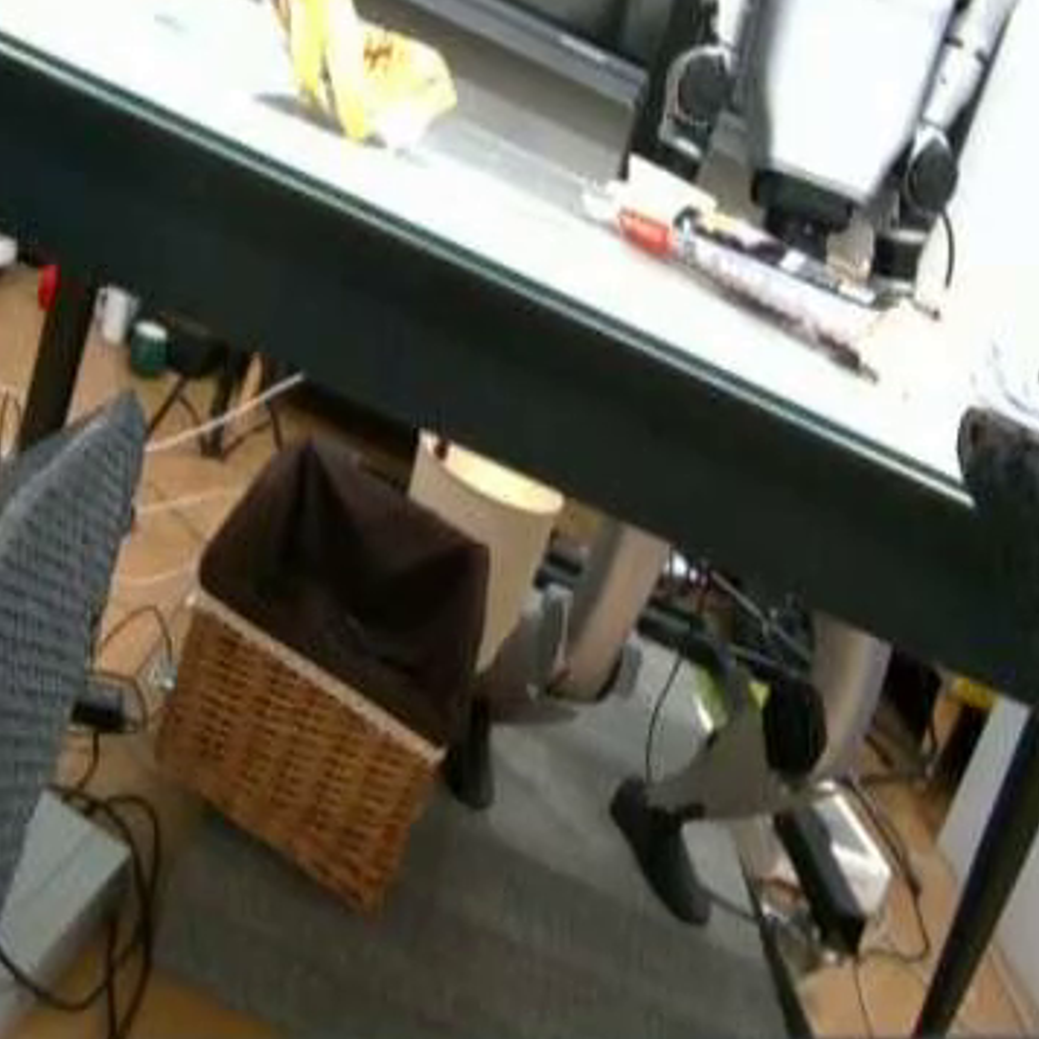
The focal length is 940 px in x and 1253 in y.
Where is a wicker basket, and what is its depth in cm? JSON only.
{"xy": [266, 737], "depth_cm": 103.2}
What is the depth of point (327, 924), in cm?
102.5
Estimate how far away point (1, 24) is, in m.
0.279
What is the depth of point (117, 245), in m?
0.289
